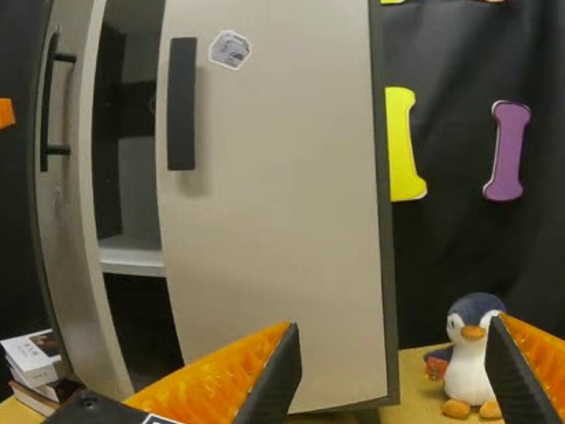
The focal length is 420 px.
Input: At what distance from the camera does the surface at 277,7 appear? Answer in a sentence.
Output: From the lens, the surface at 277,7 is about 14.9 inches away.
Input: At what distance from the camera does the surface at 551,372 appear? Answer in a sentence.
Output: From the lens, the surface at 551,372 is about 3.7 inches away.
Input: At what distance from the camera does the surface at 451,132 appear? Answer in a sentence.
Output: From the lens, the surface at 451,132 is about 35.0 inches away.
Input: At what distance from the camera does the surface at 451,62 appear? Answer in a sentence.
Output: From the lens, the surface at 451,62 is about 33.5 inches away.
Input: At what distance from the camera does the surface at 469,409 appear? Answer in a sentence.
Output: From the lens, the surface at 469,409 is about 19.3 inches away.
